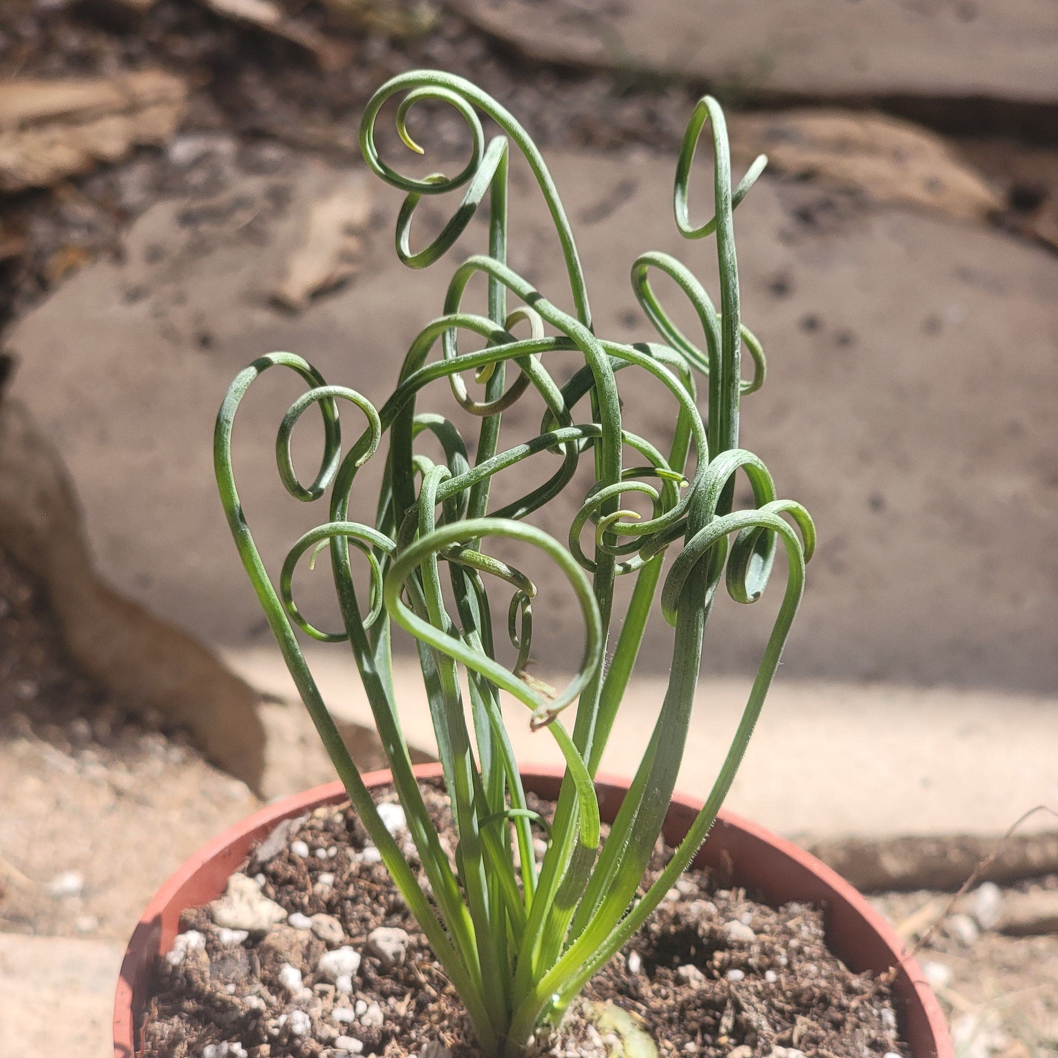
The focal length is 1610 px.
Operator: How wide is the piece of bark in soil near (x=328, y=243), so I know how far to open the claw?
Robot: 1.7cm
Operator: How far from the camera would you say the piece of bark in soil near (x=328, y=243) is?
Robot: 43.0cm
